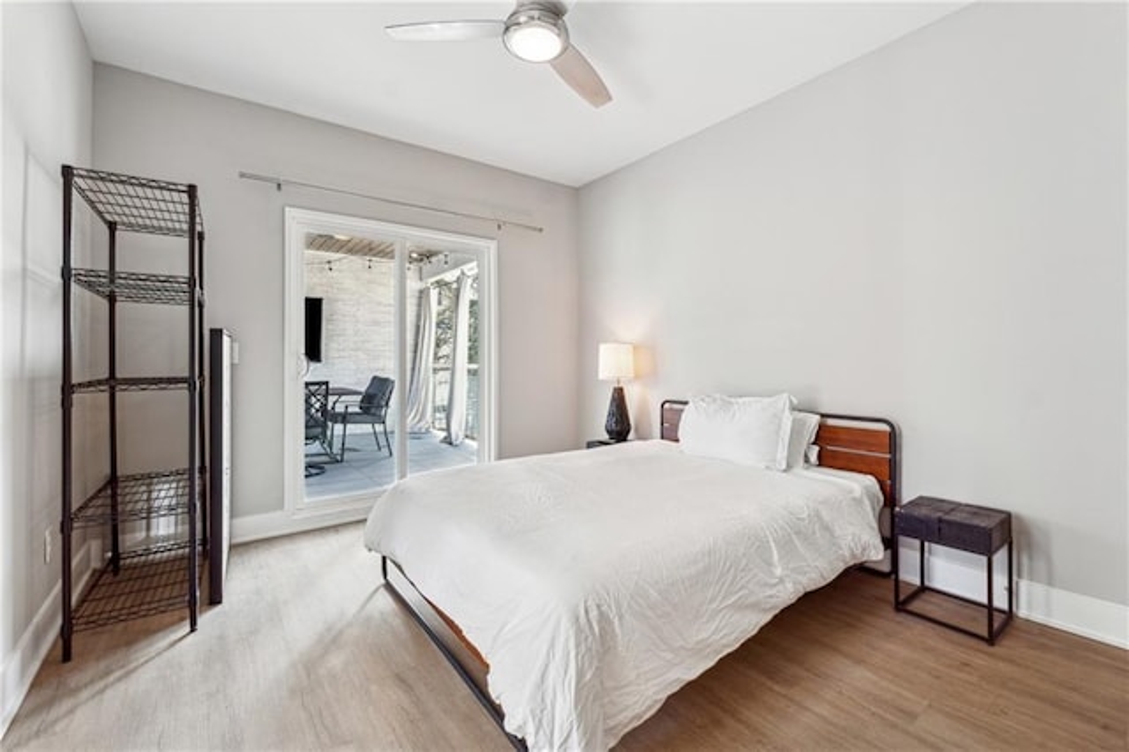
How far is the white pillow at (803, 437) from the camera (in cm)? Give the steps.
Edge pixels: (807, 412), (800, 468)
Actual span ~ 31.8 cm
Apparent span = sqrt((807 - 800)**2 + (468 - 412)**2) = 56 px
Focal length ~ 510 px
Depth = focal length * actual span / apparent span = 510 * 31.8 / 56 = 289.6 cm
